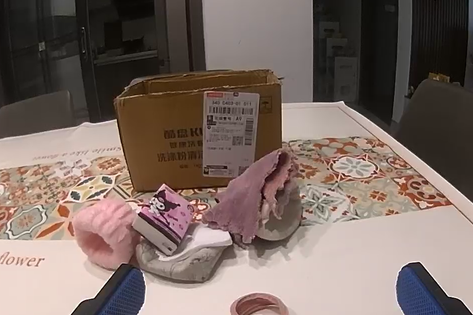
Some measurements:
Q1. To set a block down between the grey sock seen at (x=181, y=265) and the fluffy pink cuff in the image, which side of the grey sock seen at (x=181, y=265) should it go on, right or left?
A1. Left.

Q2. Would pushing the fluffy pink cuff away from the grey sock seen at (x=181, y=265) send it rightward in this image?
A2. No.

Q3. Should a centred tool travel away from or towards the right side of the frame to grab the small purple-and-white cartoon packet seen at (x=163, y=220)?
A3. Away from.

